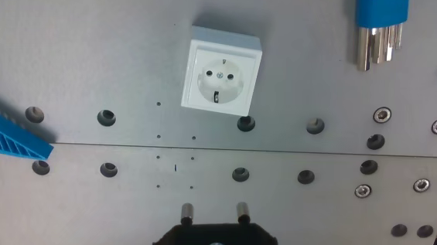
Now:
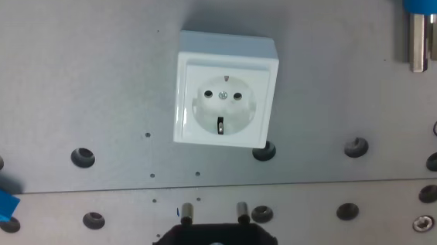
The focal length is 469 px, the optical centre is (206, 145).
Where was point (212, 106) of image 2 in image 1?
[211, 82]
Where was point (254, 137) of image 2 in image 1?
[241, 107]
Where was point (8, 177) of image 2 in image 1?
[45, 128]
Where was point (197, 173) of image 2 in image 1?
[193, 137]
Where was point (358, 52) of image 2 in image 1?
[320, 53]
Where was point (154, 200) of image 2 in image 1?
[158, 156]
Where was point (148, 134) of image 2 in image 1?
[158, 103]
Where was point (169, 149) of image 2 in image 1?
[175, 115]
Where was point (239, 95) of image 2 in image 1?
[231, 76]
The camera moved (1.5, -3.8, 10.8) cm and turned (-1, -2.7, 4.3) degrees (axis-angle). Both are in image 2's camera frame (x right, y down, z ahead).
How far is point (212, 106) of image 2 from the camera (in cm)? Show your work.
In image 1: (211, 82)
Lens distortion: small
With the camera's turn undone = (211, 82) rotated by (1, 2.7, -4.3) degrees = (228, 73)
Disparity in y = 73 − 106 = -33 px
Pixels from centre = 73 − 145 = -72 px
Depth = (focal length × move down − pixels from centre × move ahead) / disparity = (469 × (-3.8) − (-72) × 10.8) / (-33) = (-1782.2 − (-777.6)) / (-33) = -1004.6 / (-33) = 30.4 cm
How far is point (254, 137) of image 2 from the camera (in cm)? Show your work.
In image 1: (241, 107)
Lens distortion: small
With the camera's turn undone = (241, 107) rotated by (1, 2.7, -4.3) degrees = (260, 95)
Disparity in y = 95 − 137 = -42 px
Pixels from centre = 95 − 145 = -50 px
Depth = (focal length × move down − pixels from centre × move ahead) / disparity = (469 × (-3.8) − (-50) × 10.8) / (-42) = (-1782.2 − (-540)) / (-42) = -1242.2 / (-42) = 29.6 cm
